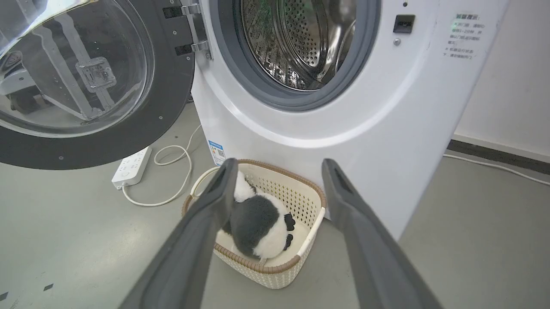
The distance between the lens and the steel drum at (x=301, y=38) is 71.2 cm.
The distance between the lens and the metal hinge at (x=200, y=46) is 48.2 cm.
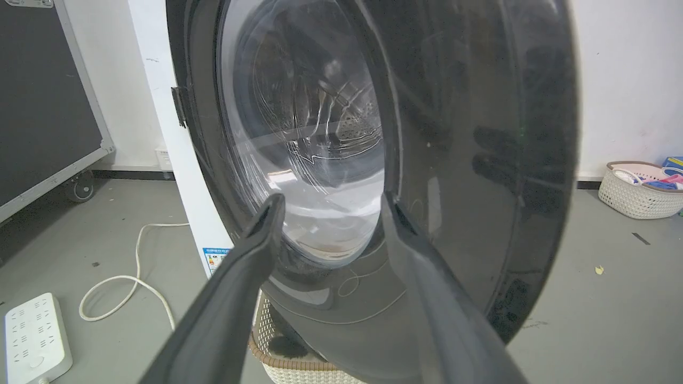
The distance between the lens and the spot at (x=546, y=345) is 55.6 cm.
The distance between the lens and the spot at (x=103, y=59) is 88.6 cm.
